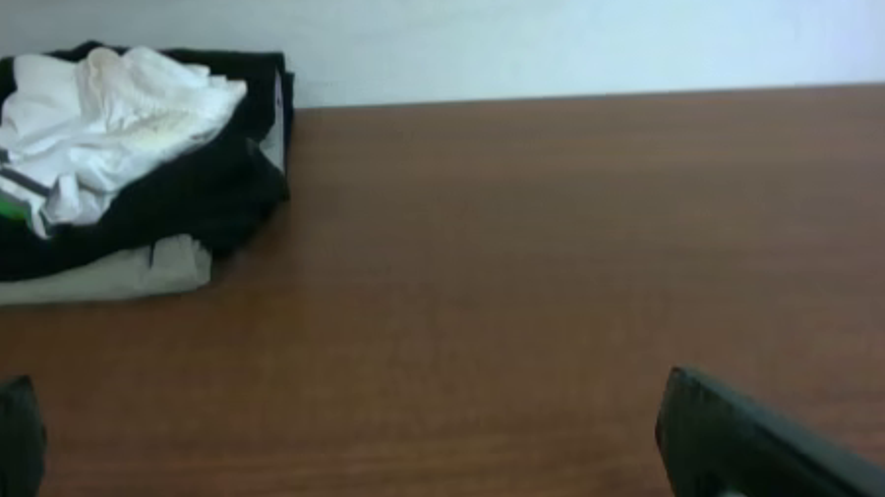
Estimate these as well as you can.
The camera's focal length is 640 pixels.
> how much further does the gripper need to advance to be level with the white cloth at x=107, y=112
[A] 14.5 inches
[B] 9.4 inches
A
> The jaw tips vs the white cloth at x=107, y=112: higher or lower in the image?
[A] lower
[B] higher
A
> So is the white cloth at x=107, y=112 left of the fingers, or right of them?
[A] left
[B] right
A
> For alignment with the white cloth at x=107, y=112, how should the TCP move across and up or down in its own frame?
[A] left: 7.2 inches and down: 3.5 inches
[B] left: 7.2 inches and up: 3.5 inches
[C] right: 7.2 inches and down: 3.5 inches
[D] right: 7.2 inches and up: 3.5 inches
A
